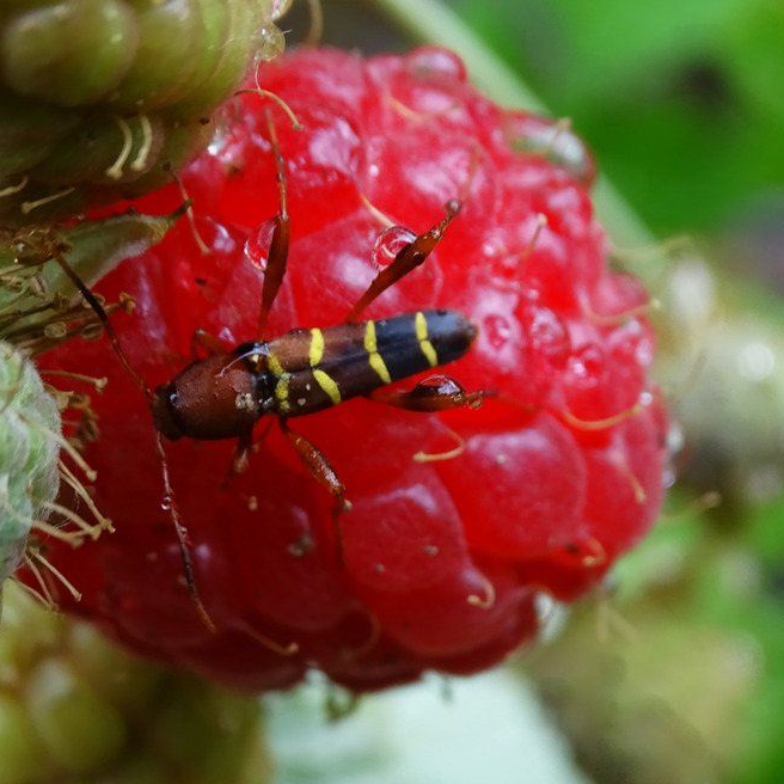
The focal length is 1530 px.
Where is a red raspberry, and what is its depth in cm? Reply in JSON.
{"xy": [410, 506], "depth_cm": 4.8}
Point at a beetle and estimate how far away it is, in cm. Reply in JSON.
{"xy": [310, 372], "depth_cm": 4.8}
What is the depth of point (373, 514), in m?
0.05
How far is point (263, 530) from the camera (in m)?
0.05
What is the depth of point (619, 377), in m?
0.05
